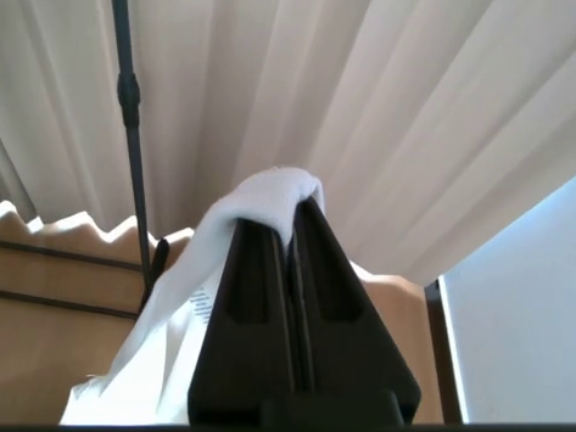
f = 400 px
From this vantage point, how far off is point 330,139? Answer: Approx. 92.4 cm
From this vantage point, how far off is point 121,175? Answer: Approx. 113.9 cm
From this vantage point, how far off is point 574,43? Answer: Approx. 72.7 cm
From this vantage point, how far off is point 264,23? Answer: Approx. 70.4 cm
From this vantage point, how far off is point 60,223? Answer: Approx. 129.9 cm
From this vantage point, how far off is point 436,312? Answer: Approx. 140.5 cm
